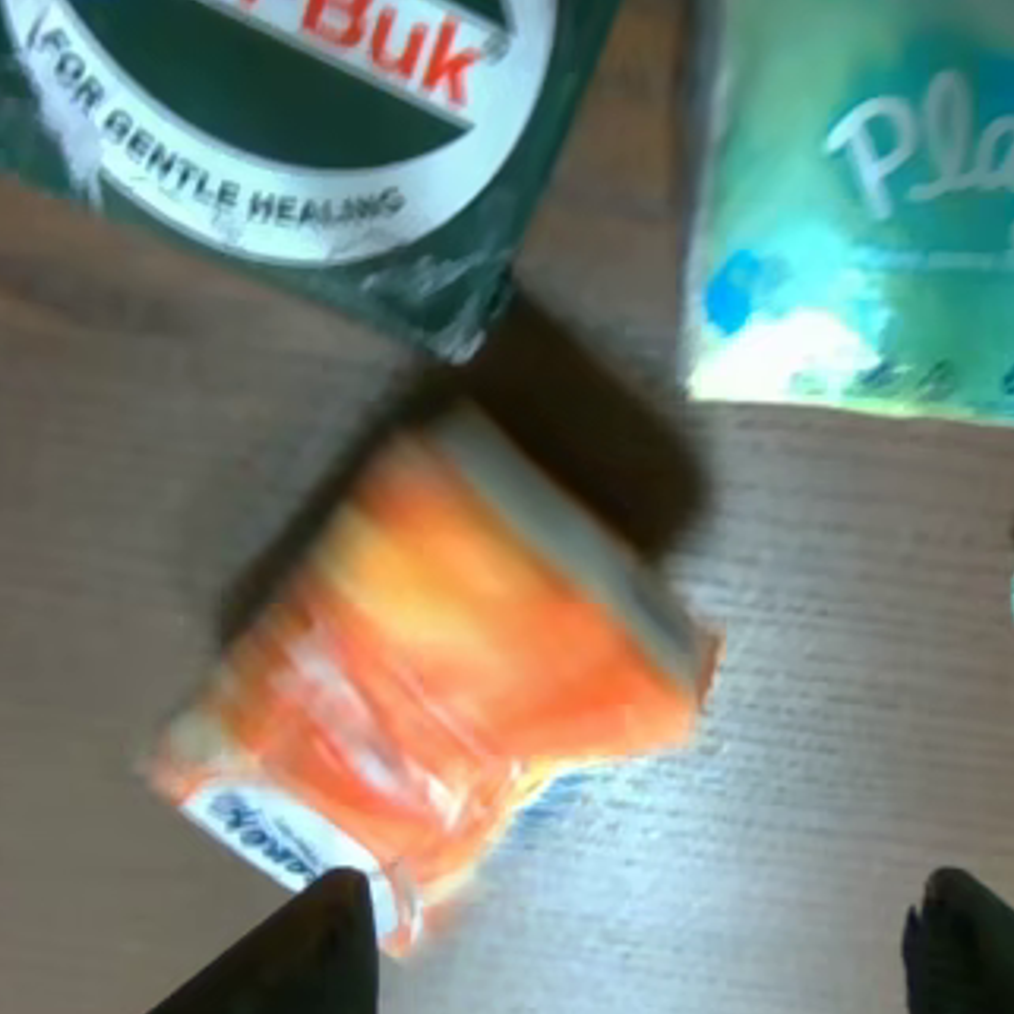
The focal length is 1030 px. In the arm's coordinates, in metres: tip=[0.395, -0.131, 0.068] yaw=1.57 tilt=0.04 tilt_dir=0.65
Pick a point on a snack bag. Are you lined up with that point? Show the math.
Snack bag: pixel (475, 658)
Going straight down, the gripper lands at: (616, 665)
Gap right in the image ≈ -0.018 m
Gap up in the image ≈ 0.003 m
Image right, in the arm's axes = (cos(yaw), sin(yaw)) = (cos(1.57), sin(1.57)) = (0.001, 1.000)
Image up, in the arm's axes = (-sin(yaw), cos(yaw)) = (-1.000, 0.001)
Move = gap right * image right + gap up * image up = -0.018 * (0.001, 1.000) + 0.003 * (-1.000, 0.001) = (-0.003, -0.018) m
Target = tip + move = (0.395, -0.131) + (-0.003, -0.018) = (0.392, -0.149) m
Length of the move = sqrt((-0.003)^2 + (-0.018)^2) = 0.018 m
Lined up (within 0.02 m)? 0.018 < 0.02, so yes
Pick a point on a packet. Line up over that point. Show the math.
Packet: pixel (320, 134)
Going straight down, the gripper lands at: (616, 665)
Gap right in the image ≈ -0.031 m
Gap up in the image ≈ 0.065 m
Image right, in the arm's axes = (cos(yaw), sin(yaw)) = (cos(1.57), sin(1.57)) = (0.001, 1.000)
Image up, in the arm's axes = (-sin(yaw), cos(yaw)) = (-1.000, 0.001)
Move = gap right * image right + gap up * image up = -0.031 * (0.001, 1.000) + 0.065 * (-1.000, 0.001) = (-0.065, -0.031) m
Target = tip + move = (0.395, -0.131) + (-0.065, -0.031) = (0.330, -0.162) m
Length of the move = sqrt((-0.065)^2 + (-0.031)^2) = 0.072 m
Lined up before moving (within 0.02 m)? 0.072 >= 0.02, so no
